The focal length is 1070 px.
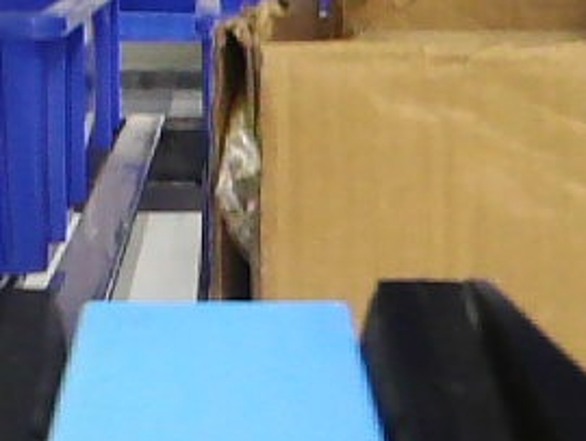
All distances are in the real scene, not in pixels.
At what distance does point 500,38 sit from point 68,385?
56.9 cm

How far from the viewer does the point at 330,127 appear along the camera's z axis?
0.351 meters

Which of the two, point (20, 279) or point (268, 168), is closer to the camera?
point (268, 168)

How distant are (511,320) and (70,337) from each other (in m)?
0.044

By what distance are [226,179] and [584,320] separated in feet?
0.409

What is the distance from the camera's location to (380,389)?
105mm

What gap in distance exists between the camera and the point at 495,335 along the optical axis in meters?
0.111

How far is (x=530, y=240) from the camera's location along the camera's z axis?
1.178 ft

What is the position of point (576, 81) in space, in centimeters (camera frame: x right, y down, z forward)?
(8.8, -4.3, 34.2)

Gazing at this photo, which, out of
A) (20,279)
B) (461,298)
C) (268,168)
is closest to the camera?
(461,298)

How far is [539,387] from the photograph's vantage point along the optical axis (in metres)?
0.101

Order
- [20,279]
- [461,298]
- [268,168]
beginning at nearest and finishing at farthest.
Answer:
[461,298]
[268,168]
[20,279]

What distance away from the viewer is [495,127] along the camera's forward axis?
34.9 centimetres

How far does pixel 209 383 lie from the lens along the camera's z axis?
10.3cm

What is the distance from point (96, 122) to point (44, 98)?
251mm

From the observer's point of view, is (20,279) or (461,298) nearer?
(461,298)

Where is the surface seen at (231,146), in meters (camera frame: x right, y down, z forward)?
(-0.022, -0.026, 0.378)

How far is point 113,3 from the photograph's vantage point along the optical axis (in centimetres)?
91.0

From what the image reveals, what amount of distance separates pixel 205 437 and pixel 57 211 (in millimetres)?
662

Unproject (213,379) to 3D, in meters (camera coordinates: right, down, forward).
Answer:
(-0.008, 0.015, 0.104)

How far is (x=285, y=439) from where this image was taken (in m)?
0.097

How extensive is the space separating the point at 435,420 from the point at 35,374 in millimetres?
36
